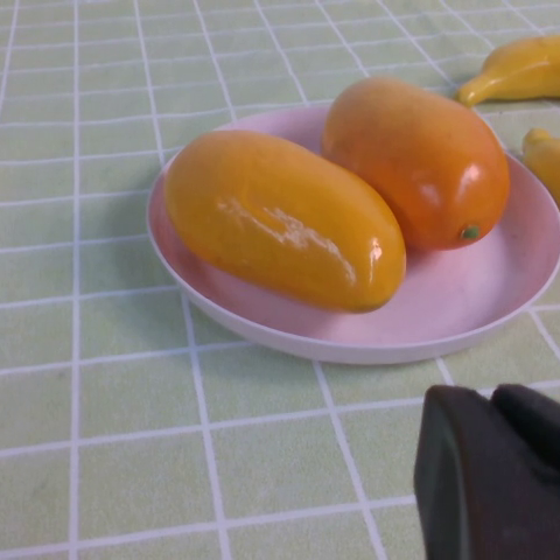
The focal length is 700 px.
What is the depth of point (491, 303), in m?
0.297
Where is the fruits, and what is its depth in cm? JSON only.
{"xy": [282, 217], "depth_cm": 26.7}
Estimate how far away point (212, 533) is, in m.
0.227
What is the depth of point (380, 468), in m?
0.242
